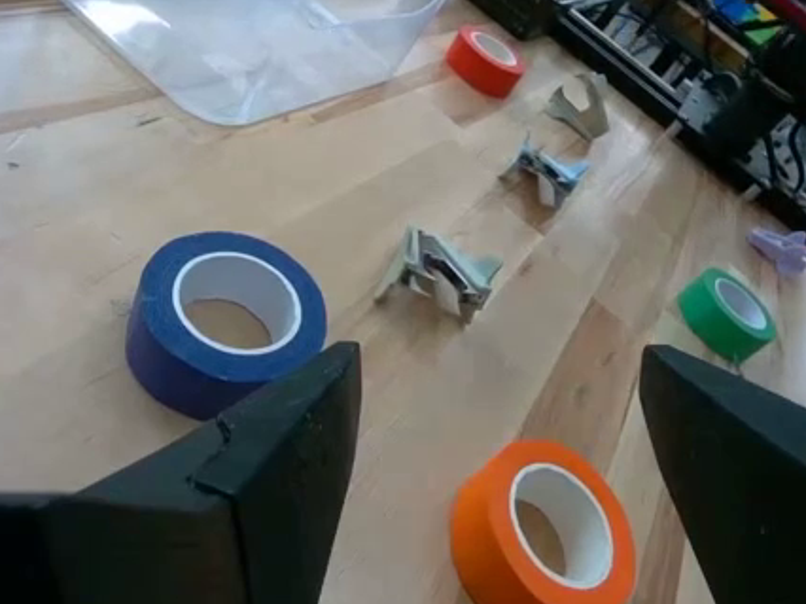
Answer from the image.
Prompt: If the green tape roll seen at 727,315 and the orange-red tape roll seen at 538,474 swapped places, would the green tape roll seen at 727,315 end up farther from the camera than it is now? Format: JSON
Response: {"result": "no"}

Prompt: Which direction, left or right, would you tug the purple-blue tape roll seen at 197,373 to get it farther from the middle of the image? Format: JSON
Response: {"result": "left"}

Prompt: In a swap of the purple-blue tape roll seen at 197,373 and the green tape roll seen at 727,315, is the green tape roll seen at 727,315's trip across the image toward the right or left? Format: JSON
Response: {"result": "left"}

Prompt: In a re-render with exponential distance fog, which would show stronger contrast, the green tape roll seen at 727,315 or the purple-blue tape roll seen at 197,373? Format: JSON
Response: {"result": "the purple-blue tape roll"}

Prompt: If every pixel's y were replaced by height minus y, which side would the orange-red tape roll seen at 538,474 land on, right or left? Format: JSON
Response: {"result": "right"}

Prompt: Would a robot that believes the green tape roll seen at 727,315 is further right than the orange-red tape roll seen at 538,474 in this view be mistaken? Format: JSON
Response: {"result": "no"}

